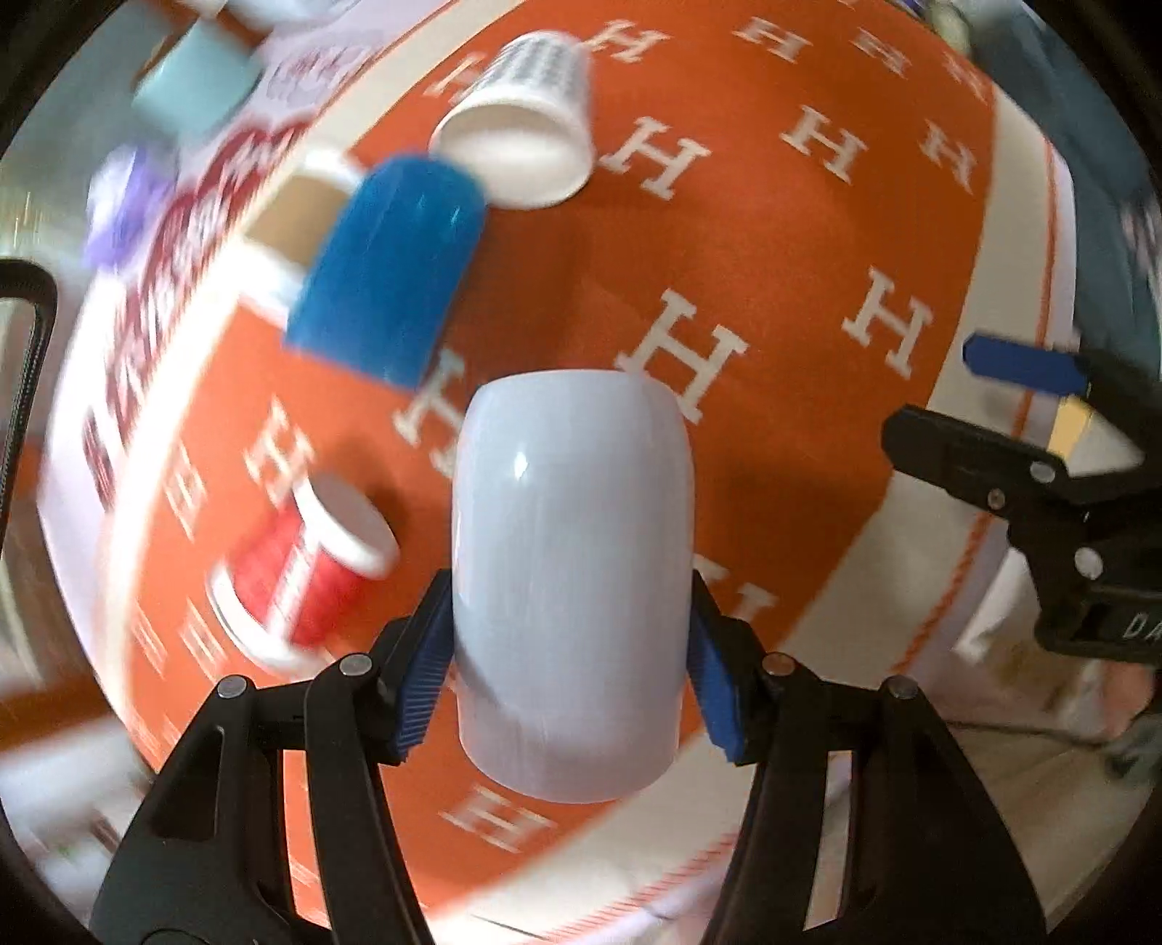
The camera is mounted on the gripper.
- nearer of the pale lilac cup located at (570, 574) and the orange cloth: pale lilac cup
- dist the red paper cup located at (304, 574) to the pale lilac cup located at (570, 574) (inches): 5
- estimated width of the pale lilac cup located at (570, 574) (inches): 2
